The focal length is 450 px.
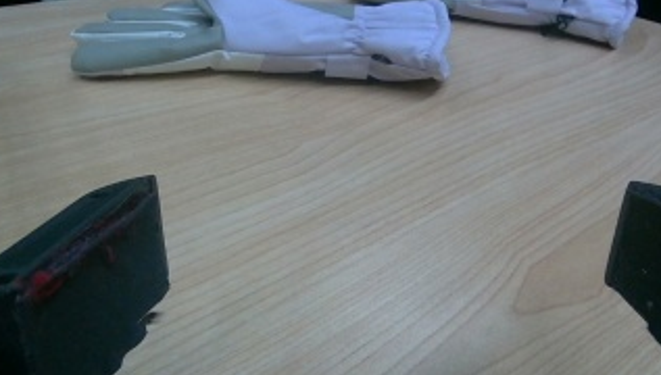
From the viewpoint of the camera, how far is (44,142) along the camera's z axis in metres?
0.235

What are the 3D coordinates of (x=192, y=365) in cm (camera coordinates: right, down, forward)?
(-4.1, 5.4, 13.9)

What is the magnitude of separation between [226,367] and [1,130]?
7.79 inches

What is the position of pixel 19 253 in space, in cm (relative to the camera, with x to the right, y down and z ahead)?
(-4.2, 0.9, 6.2)

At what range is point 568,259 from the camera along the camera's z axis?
17.3cm

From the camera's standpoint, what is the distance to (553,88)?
292mm

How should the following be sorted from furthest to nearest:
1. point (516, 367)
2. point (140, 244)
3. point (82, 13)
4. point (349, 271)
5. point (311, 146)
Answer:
point (82, 13) > point (311, 146) > point (349, 271) > point (516, 367) > point (140, 244)

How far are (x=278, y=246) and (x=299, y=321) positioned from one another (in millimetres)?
36

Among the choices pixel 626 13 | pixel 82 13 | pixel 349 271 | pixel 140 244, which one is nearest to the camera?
pixel 140 244

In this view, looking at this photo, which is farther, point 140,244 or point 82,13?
point 82,13

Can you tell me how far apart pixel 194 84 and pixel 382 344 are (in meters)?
0.214

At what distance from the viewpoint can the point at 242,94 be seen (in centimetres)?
28.0

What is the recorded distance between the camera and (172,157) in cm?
22.6

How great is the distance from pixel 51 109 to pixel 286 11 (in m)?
0.150

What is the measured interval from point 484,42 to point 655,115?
0.138 meters

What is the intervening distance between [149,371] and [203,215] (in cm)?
7.0

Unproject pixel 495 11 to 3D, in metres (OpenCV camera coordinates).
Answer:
(0.138, -0.148, 0.372)

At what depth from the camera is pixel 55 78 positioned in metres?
0.295

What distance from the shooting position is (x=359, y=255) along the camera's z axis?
17.5 cm

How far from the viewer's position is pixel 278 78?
0.987ft

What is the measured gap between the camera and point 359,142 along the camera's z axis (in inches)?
9.39

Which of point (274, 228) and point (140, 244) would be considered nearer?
point (140, 244)

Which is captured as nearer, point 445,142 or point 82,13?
point 445,142
